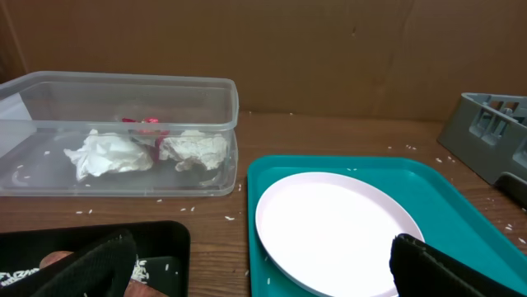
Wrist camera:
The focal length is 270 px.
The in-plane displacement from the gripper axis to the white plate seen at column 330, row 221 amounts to 8.1 cm right and 15.0 cm down.
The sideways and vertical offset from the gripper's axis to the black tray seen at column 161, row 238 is 9.9 cm left and 11.9 cm down.
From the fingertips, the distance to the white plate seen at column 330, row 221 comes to 25.1 cm.
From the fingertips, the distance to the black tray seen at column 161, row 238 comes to 19.9 cm.
